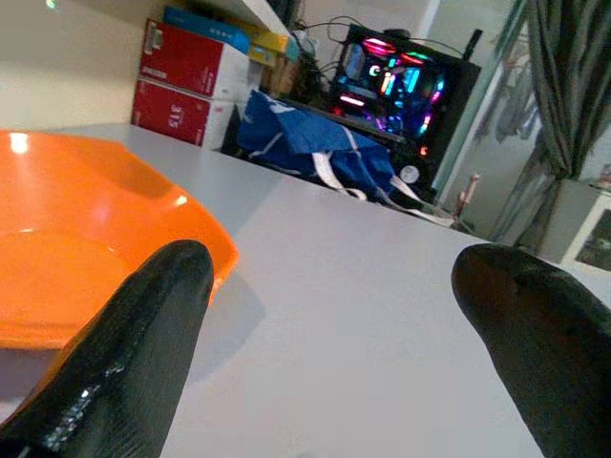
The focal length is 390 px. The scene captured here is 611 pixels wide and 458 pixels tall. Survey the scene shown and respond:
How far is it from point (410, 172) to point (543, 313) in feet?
3.271

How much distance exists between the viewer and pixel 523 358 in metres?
0.079

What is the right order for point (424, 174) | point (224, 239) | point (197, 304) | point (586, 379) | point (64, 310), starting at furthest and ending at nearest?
point (424, 174), point (224, 239), point (64, 310), point (197, 304), point (586, 379)

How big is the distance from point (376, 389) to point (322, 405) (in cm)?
4.3

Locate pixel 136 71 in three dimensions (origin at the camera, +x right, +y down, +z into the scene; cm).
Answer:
(-32.1, -29.5, 73.4)

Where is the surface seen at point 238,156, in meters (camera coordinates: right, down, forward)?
(-0.153, -0.159, 0.880)

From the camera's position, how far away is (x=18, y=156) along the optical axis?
274mm

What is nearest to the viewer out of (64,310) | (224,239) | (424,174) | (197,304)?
(197,304)

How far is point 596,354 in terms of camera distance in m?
0.063

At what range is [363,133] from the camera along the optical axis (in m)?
1.063

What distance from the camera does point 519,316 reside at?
3.06 inches

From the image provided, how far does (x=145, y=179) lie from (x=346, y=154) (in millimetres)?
606

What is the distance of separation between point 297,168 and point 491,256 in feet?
2.530

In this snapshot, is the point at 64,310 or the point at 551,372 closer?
the point at 551,372

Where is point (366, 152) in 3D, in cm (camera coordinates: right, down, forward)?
(13.8, -16.9, 88.7)

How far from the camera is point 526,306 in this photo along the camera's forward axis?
75mm

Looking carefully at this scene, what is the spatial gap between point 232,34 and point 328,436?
760 mm

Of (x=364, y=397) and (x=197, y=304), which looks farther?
(x=364, y=397)

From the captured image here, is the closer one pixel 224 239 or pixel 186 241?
pixel 186 241

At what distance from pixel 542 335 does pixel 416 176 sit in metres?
1.003

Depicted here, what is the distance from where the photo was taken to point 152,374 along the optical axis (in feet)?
0.212

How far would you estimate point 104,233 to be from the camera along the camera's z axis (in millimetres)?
299

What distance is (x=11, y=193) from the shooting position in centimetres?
26.8
